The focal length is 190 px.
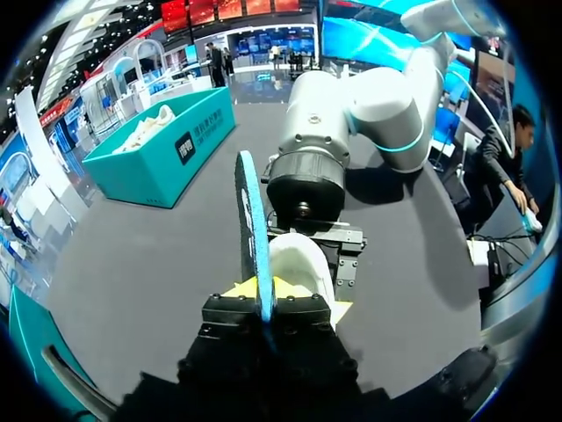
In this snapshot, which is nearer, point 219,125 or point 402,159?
point 402,159

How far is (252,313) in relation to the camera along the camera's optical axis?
0.248 feet

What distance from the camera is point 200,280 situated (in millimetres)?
232

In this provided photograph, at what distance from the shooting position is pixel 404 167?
24.7cm

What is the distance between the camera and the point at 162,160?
283 millimetres

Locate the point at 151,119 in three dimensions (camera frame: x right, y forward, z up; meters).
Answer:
(-0.348, 0.394, 0.258)

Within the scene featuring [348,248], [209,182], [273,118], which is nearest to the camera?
[348,248]

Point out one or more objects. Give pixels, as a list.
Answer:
- insole [253,229]

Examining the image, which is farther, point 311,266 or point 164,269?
point 164,269

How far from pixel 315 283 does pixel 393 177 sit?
1.142ft

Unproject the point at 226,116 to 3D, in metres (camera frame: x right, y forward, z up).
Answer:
(-0.139, 0.483, 0.274)

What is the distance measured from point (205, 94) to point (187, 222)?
42.6 centimetres

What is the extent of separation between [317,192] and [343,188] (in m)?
0.023

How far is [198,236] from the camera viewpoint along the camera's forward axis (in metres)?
0.282

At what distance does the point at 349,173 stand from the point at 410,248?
0.196 metres

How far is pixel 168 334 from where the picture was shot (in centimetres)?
17.7

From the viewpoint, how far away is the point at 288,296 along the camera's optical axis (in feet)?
0.298

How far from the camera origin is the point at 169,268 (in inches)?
9.62
